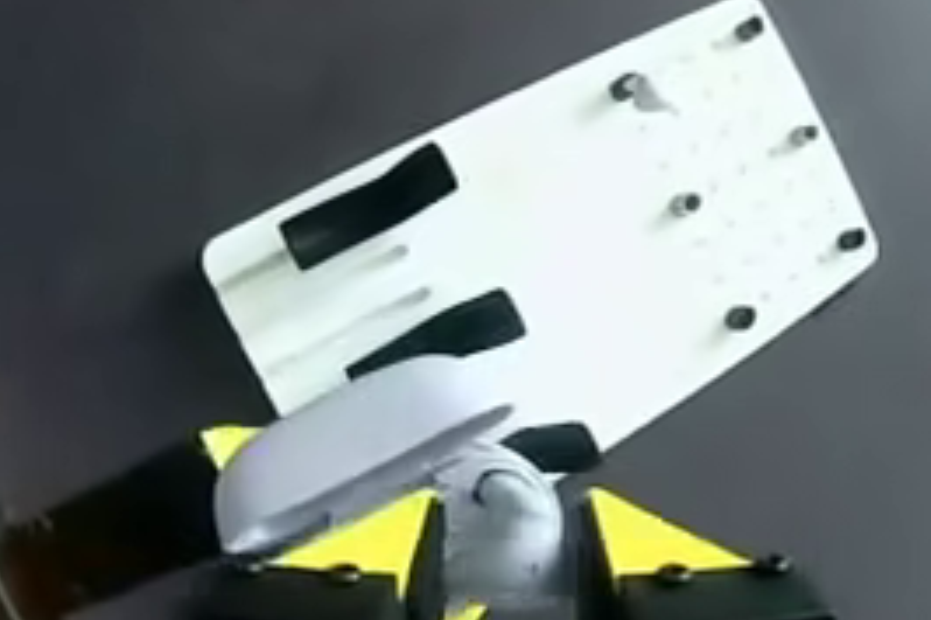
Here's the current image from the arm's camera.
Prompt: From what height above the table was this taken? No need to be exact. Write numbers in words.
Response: three hundred twelve millimetres

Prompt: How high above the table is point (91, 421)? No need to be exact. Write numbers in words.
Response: zero millimetres

